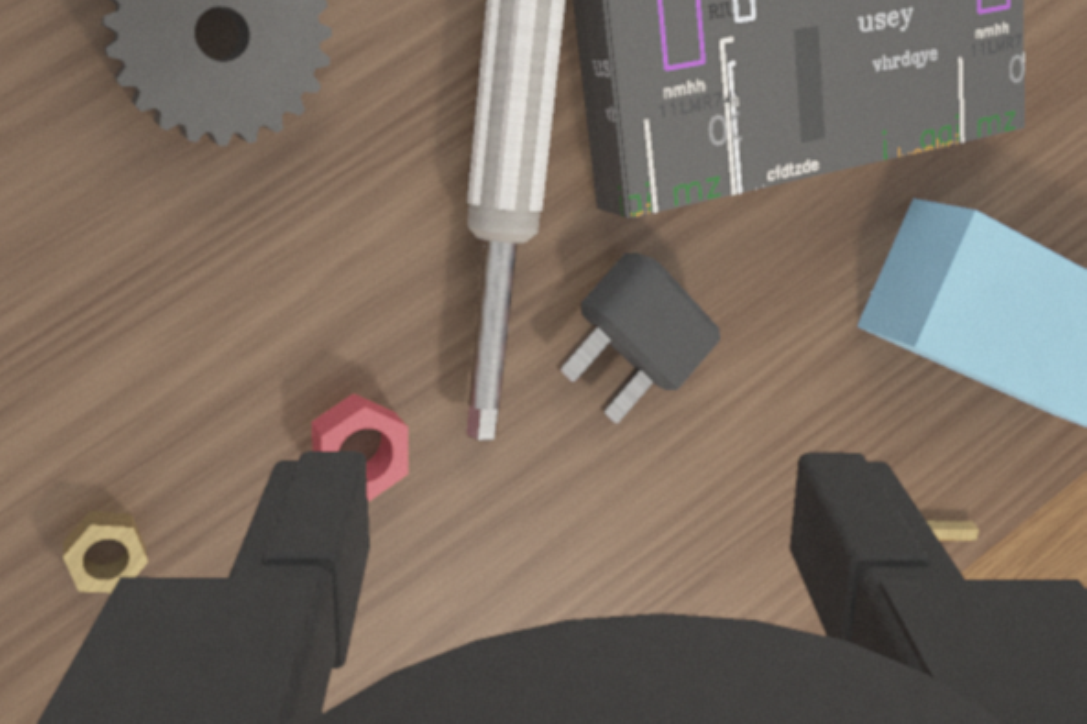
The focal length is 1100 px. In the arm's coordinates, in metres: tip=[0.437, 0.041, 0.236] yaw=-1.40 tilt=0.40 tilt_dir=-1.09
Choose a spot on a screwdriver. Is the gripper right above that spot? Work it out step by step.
Screwdriver: pixel (510, 154)
Where the gripper would land: (310, 261)
Offset right in the picture ≈ 0.053 m
Offset up in the picture ≈ 0.030 m
Picture right, in the arm's axes = (cos(yaw), sin(yaw)) = (cos(-1.40), sin(-1.40)) = (0.170, -0.985)
Picture up, in the arm's axes = (-sin(yaw), cos(yaw)) = (0.985, 0.170)
Move = offset right × picture right + offset up × picture up = 0.053 × (0.170, -0.985) + 0.030 × (0.985, 0.170) = (0.039, -0.047) m
Goal = tip + move = (0.437, 0.041) + (0.039, -0.047) = (0.476, -0.006) m
Length of the move = √(0.039² + (-0.047)²) = 0.061 m
Lined up (within 0.02 m)? 0.061 ≥ 0.02, so no
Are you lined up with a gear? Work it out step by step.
Gear: pixel (259, 19)
Where the gripper would land: (310, 261)
Offset right in the picture ≈ -0.015 m
Offset up in the picture ≈ 0.067 m
Picture right, in the arm's axes = (cos(yaw), sin(yaw)) = (cos(-1.40), sin(-1.40)) = (0.170, -0.985)
Picture up, in the arm's axes = (-sin(yaw), cos(yaw)) = (0.985, 0.170)
Move = offset right × picture right + offset up × picture up = -0.015 × (0.170, -0.985) + 0.067 × (0.985, 0.170) = (0.063, 0.026) m
Goal = tip + move = (0.437, 0.041) + (0.063, 0.026) = (0.500, 0.067) m
Length of the move = √(0.063² + 0.026²) = 0.068 m
Lined up (within 0.02 m)? 0.068 ≥ 0.02, so no
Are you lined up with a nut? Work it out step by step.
Nut: pixel (363, 416)
Where the gripper would land: (310, 261)
Offset right in the picture ≈ 0.011 m
Offset up in the picture ≈ -0.044 m
Picture right, in the arm's axes = (cos(yaw), sin(yaw)) = (cos(-1.40), sin(-1.40)) = (0.170, -0.985)
Picture up, in the arm's axes = (-sin(yaw), cos(yaw)) = (0.985, 0.170)
Move = offset right × picture right + offset up × picture up = 0.011 × (0.170, -0.985) + (-0.044) × (0.985, 0.170) = (-0.041, -0.018) m
Goal = tip + move = (0.437, 0.041) + (-0.041, -0.018) = (0.396, 0.023) m
Length of the move = √((-0.041)² + (-0.018)²) = 0.045 m
Lined up (within 0.02 m)? 0.045 ≥ 0.02, so no
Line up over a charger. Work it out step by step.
Charger: pixel (642, 330)
Where the gripper would land: (310, 261)
Offset right in the picture ≈ 0.097 m
Offset up in the picture ≈ -0.025 m
Picture right, in the arm's axes = (cos(yaw), sin(yaw)) = (cos(-1.40), sin(-1.40)) = (0.170, -0.985)
Picture up, in the arm's axes = (-sin(yaw), cos(yaw)) = (0.985, 0.170)
Move = offset right × picture right + offset up × picture up = 0.097 × (0.170, -0.985) + (-0.025) × (0.985, 0.170) = (-0.008, -0.100) m
Goal = tip + move = (0.437, 0.041) + (-0.008, -0.100) = (0.429, -0.059) m
Length of the move = √((-0.008)² + (-0.100)²) = 0.100 m
Already lined up (within 0.02 m)? 0.100 ≥ 0.02, so no
